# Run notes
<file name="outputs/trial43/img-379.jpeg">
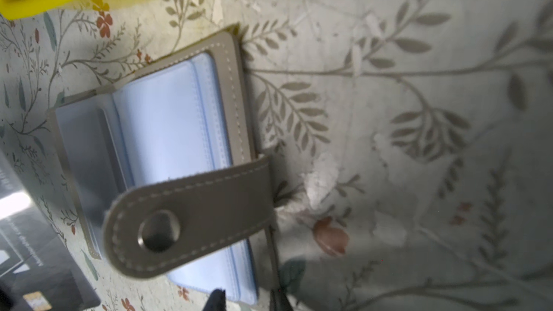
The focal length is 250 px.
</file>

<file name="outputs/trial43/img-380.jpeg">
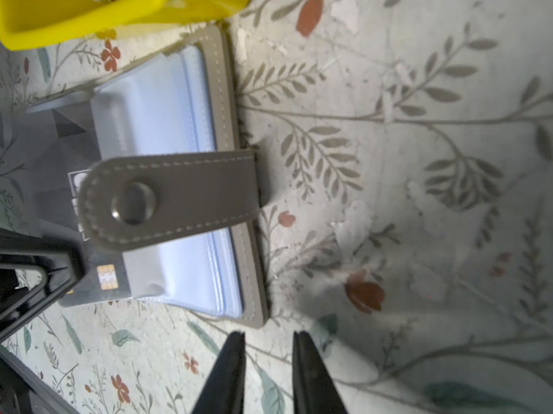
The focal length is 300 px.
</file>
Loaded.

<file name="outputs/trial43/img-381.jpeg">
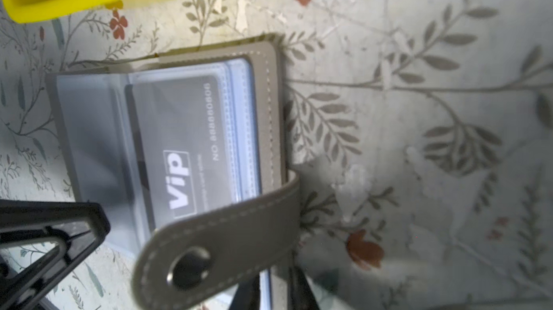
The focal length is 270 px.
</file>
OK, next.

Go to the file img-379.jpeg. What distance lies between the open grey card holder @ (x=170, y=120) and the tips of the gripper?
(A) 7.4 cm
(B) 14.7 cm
A
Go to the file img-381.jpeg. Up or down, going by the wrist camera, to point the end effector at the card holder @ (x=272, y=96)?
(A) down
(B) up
B
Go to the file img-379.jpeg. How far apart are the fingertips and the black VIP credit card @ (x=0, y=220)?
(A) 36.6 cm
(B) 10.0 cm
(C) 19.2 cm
B
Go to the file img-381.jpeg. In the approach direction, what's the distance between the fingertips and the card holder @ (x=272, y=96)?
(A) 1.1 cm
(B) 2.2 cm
B
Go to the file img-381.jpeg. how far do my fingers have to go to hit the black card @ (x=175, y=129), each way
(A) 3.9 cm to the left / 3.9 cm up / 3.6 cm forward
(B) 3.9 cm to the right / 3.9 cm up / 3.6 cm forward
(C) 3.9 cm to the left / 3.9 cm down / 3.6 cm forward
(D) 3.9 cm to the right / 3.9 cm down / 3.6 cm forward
A
